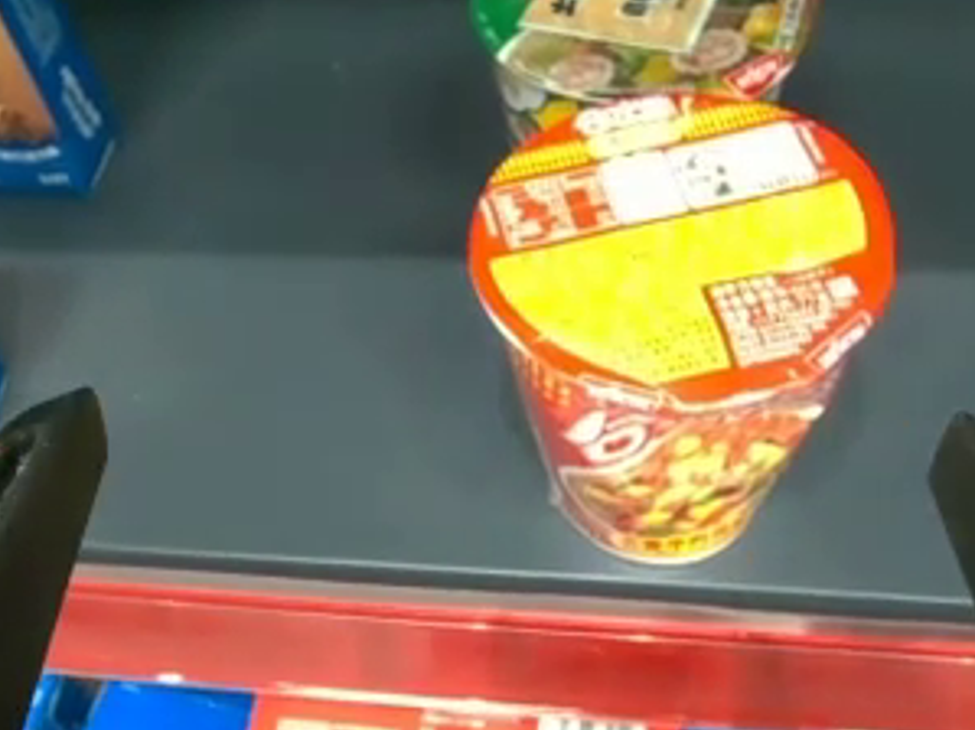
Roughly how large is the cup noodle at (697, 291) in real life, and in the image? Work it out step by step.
Real size: about 10.8 cm
Edges: (628, 103), (770, 488)
Size in pixels = sqrt((770 - 628)^2 + (488 - 103)^2) = 410 px
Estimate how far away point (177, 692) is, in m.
0.699
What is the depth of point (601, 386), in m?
0.220
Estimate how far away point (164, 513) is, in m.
0.347
